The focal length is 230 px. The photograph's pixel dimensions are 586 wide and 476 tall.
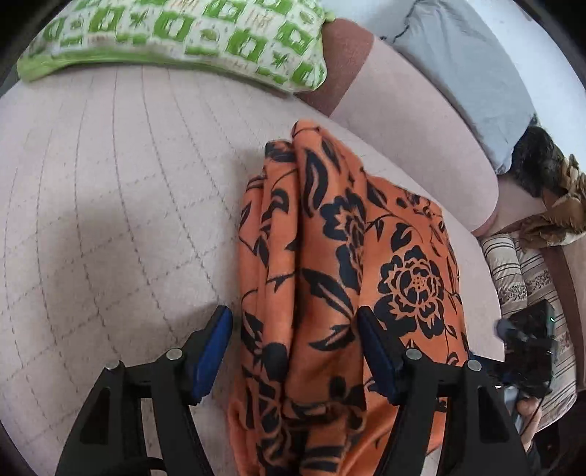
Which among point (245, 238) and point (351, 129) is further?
point (351, 129)

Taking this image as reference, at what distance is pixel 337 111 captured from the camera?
0.380 metres

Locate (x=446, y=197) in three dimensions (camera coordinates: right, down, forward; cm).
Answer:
(42.9, -15.1, 52.4)

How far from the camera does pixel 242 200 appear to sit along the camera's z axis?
16.9cm

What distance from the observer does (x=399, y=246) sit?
146mm

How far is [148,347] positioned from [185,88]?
0.882ft

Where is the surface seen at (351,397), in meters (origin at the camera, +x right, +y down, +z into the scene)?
(0.026, 0.065, 0.084)

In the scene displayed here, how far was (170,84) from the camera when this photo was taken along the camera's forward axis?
0.186 metres

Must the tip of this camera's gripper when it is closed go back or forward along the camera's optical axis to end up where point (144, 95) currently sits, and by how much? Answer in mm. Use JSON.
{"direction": "forward", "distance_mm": 32}

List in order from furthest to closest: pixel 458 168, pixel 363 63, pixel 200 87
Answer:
1. pixel 458 168
2. pixel 363 63
3. pixel 200 87

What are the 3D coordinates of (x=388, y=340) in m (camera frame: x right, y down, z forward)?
(0.040, 0.038, 0.085)

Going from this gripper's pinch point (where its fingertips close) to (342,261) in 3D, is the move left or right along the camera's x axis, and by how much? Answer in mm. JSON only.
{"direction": "right", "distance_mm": 23}

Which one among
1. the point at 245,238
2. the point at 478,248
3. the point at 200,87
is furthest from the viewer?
the point at 478,248

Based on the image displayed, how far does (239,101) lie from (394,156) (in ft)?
1.197

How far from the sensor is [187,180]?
151 mm

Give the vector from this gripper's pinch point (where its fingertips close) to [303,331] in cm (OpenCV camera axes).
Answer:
(0.4, 0.1, -3.4)

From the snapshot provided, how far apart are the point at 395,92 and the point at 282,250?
1.488 ft

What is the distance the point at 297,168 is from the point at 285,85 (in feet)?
0.743

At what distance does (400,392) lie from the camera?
0.203ft

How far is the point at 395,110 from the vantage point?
0.371 m

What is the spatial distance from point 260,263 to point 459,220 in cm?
72.0

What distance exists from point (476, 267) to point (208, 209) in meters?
0.650

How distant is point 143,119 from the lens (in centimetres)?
15.1

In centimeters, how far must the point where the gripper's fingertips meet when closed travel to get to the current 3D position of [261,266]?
3.3

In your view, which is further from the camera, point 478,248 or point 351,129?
point 478,248

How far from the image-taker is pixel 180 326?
108 millimetres

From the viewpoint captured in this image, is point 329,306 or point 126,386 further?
point 329,306
